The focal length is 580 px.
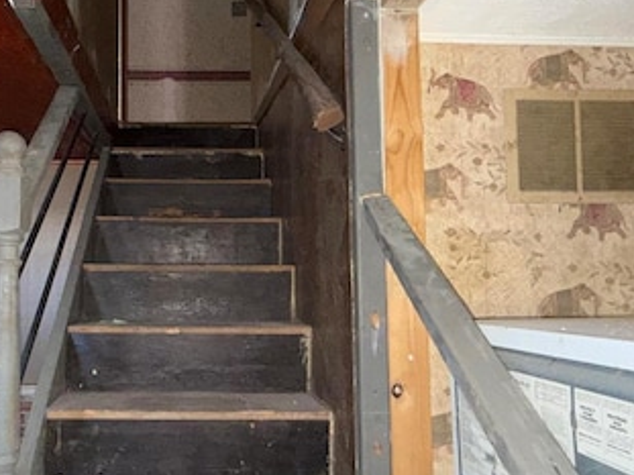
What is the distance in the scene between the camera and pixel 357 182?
1407 mm

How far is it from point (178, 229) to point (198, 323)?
468mm

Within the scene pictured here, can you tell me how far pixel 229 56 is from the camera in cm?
460

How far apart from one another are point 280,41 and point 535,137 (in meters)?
0.91

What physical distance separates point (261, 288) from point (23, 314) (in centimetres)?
153

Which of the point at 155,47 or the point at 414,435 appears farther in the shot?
the point at 155,47

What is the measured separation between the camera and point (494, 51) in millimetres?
1813

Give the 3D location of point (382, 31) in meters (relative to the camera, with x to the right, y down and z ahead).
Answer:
(0.14, -0.49, 1.46)

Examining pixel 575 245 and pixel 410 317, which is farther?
pixel 575 245

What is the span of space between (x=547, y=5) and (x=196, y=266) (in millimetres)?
1326

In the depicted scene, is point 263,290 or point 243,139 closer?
point 263,290

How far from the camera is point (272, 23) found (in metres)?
2.39

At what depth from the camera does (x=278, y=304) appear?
219 cm

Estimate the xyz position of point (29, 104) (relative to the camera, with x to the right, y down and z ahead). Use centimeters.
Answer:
(-117, -54, 218)

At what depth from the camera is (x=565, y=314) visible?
177cm

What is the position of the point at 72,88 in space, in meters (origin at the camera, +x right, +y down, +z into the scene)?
(-0.88, -0.54, 1.97)

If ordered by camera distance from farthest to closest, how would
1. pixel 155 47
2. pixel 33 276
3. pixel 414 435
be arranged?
pixel 155 47
pixel 33 276
pixel 414 435

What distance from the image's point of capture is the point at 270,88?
2765mm

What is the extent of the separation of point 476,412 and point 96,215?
6.24ft

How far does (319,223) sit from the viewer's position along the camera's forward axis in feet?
6.01

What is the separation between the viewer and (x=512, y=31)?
1763mm

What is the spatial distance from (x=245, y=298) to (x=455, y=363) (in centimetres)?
129

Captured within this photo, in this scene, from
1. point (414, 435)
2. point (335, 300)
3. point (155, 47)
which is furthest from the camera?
point (155, 47)
